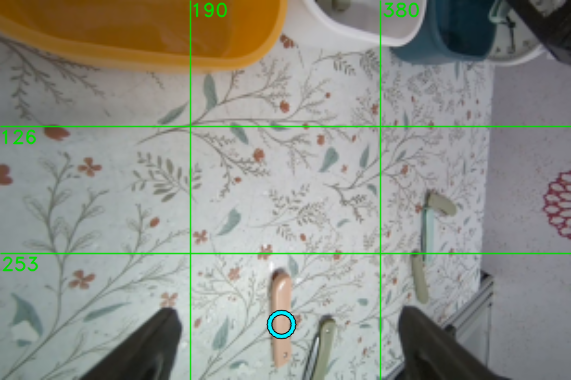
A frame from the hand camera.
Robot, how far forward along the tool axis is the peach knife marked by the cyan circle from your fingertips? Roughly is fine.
107 mm.
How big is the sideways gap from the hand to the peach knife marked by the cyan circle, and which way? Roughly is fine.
Left: 15 mm.
